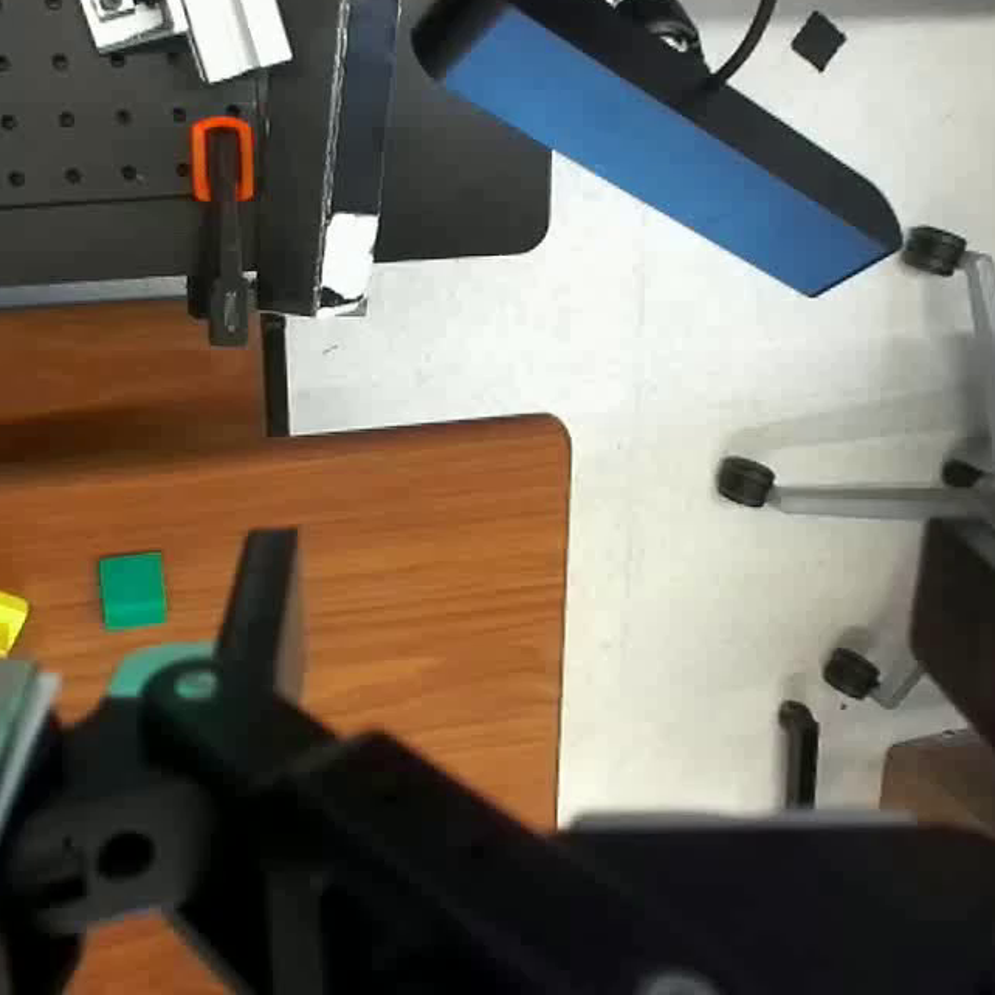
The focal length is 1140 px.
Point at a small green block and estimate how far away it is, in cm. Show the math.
Pixel: (129, 574)
Edge pixels: (127, 554), (136, 628)
Span in the image = √((136 − 127)² + (628 − 554)²) = 75 px
Real span ≈ 3.7 cm
Depth = focal length × real span ÷ span in the image = 1140 × 3.7 ÷ 75 = 56.2 cm
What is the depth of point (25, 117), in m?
0.510
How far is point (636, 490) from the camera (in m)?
1.425
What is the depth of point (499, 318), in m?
1.316
